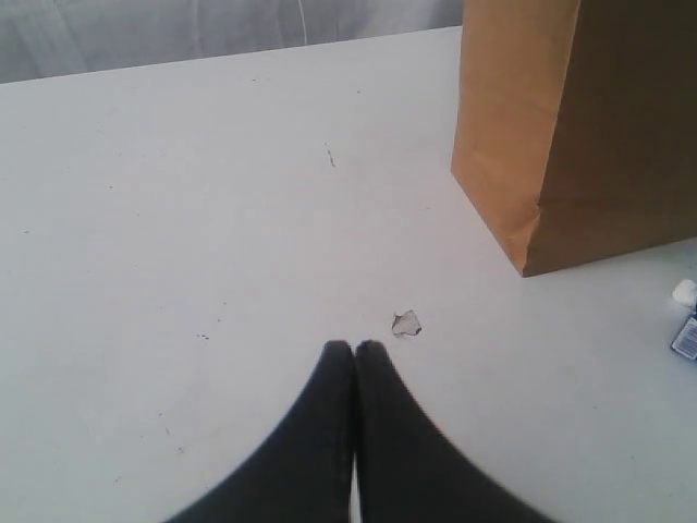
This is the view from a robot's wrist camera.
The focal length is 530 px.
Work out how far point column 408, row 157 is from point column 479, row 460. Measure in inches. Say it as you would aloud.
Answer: twelve inches
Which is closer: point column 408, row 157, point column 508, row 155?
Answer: point column 508, row 155
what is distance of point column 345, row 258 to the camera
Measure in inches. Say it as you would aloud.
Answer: seventeen inches
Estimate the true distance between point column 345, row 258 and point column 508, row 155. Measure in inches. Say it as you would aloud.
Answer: six inches
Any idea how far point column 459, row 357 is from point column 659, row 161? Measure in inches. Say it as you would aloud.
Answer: seven inches
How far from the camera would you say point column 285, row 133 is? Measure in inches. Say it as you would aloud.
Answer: twenty-three inches
